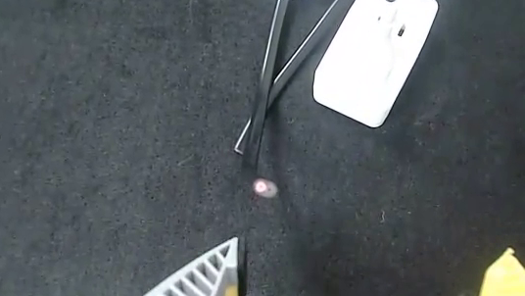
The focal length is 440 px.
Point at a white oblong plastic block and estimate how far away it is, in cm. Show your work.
Pixel: (366, 65)
Endpoints: (340, 28), (412, 65)
Size in the image = sqrt((412 - 340)^2 + (65 - 28)^2) = 81 px
True size: about 2.9 cm
Distance from the camera = focal length * true size / size in the image = 440 * 2.9 / 81 = 15.8 cm
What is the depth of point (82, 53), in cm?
18.7
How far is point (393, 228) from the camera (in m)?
0.162
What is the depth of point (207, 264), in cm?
11.4
